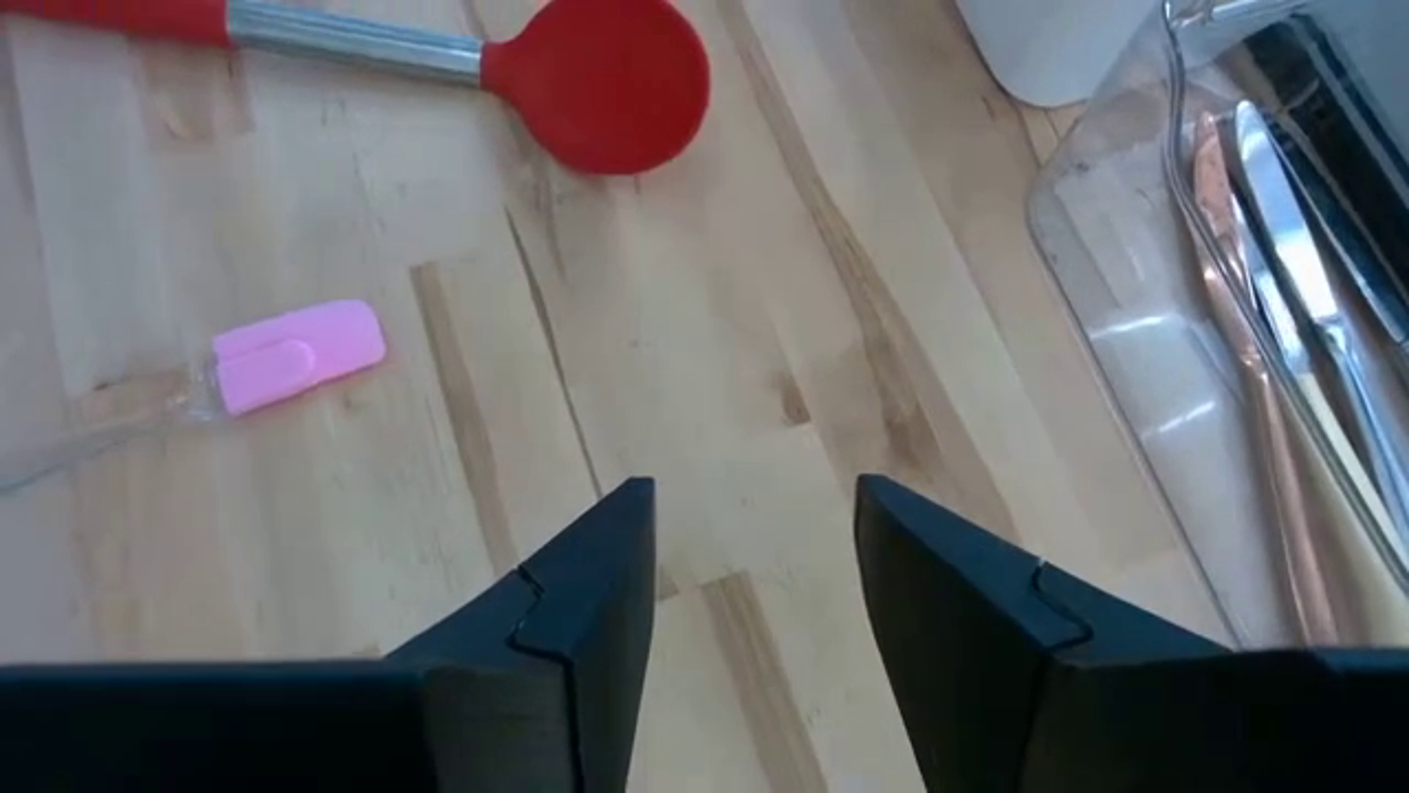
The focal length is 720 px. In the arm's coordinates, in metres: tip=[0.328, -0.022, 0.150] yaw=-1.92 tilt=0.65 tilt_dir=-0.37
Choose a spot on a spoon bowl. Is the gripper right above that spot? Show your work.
Spoon bowl: pixel (606, 80)
Where the gripper would land: (724, 570)
Gap right in the image: about -0.046 m
Gap up in the image: about 0.182 m
Image right, in the arm's axes = (cos(yaw), sin(yaw)) = (cos(-1.92), sin(-1.92)) = (-0.342, -0.940)
Image up, in the arm's axes = (-sin(yaw), cos(yaw)) = (0.940, -0.342)
Move = gap right * image right + gap up * image up = -0.046 * (-0.342, -0.940) + 0.182 * (0.940, -0.342) = (0.187, -0.019) m
Target = tip + move = (0.328, -0.022) + (0.187, -0.019) = (0.515, -0.041) m
Length of the move = sqrt(0.187^2 + (-0.019)^2) = 0.188 m
Lined up (within 0.02 m)? 0.188 >= 0.02, so no
